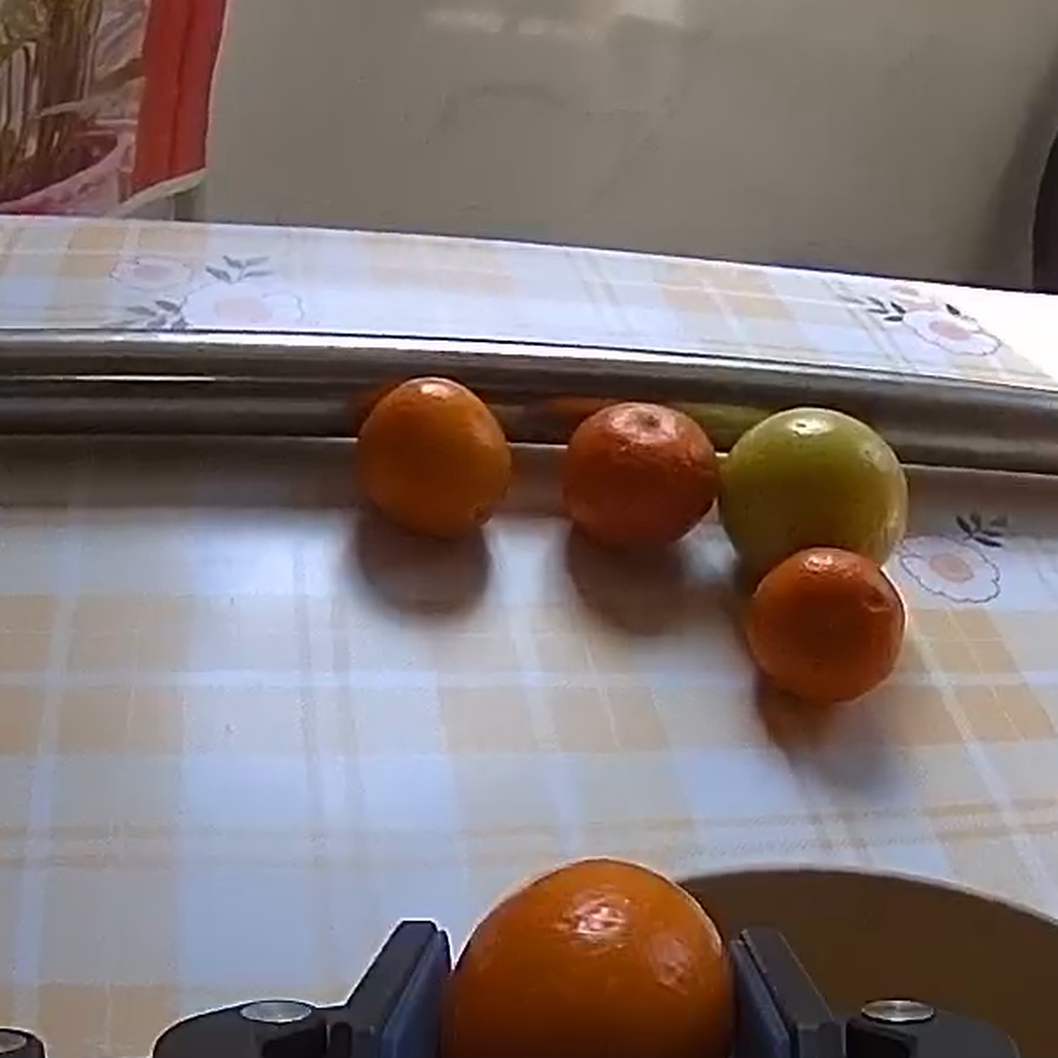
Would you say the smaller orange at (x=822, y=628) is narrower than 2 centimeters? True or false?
false
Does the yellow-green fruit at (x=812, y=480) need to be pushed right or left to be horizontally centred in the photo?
left
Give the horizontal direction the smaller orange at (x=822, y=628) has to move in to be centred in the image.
left
